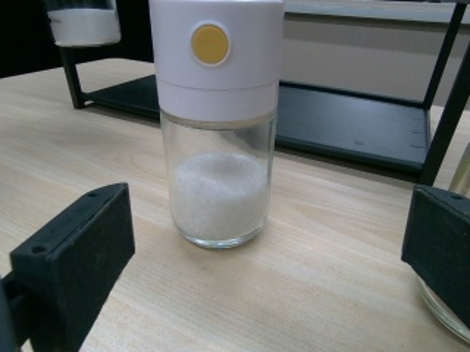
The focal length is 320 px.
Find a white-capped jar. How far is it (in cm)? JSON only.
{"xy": [218, 35], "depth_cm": 12.1}
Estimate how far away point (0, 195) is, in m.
0.228
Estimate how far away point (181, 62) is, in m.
0.130
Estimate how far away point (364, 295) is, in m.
0.163
